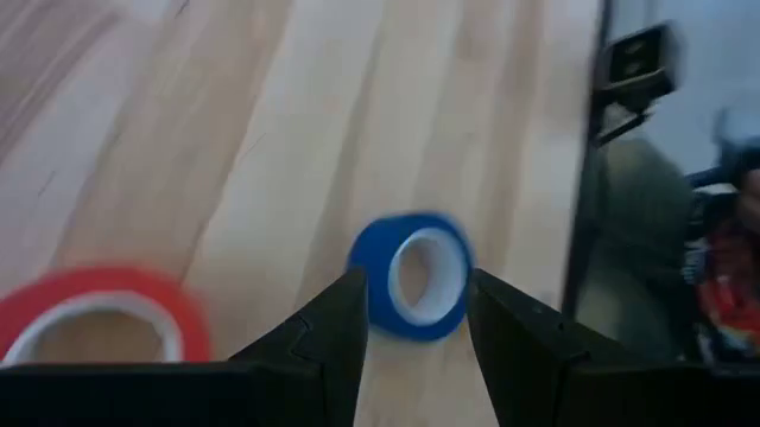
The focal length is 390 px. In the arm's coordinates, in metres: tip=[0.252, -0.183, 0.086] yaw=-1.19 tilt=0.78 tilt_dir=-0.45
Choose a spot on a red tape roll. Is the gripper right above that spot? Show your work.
Red tape roll: pixel (77, 291)
Going straight down, the gripper lands at: (298, 281)
Gap right in the picture ≈ -0.080 m
Gap up in the picture ≈ -0.003 m
Picture right, in the arm's axes = (cos(yaw), sin(yaw)) = (cos(-1.19), sin(-1.19)) = (0.372, -0.928)
Picture up, in the arm's axes = (-sin(yaw), cos(yaw)) = (0.928, 0.372)
Move = gap right × picture right + gap up × picture up = -0.080 × (0.372, -0.928) + (-0.003) × (0.928, 0.372) = (-0.033, 0.073) m
Goal = tip + move = (0.252, -0.183) + (-0.033, 0.073) = (0.219, -0.110) m
Distance to move = √((-0.033)² + 0.073²) = 0.080 m
Lined up (within 0.02 m)? 0.080 ≥ 0.02, so no
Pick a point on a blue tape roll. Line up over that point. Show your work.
Blue tape roll: pixel (425, 320)
Going straight down, the gripper lands at: (298, 281)
Gap right in the picture ≈ 0.064 m
Gap up in the picture ≈ -0.020 m
Picture right, in the arm's axes = (cos(yaw), sin(yaw)) = (cos(-1.19), sin(-1.19)) = (0.372, -0.928)
Picture up, in the arm's axes = (-sin(yaw), cos(yaw)) = (0.928, 0.372)
Move = gap right × picture right + gap up × picture up = 0.064 × (0.372, -0.928) + (-0.020) × (0.928, 0.372) = (0.005, -0.067) m
Goal = tip + move = (0.252, -0.183) + (0.005, -0.067) = (0.257, -0.250) m
Distance to move = √(0.005² + (-0.067)²) = 0.067 m
Lined up before the move (within 0.02 m)? 0.067 ≥ 0.02, so no
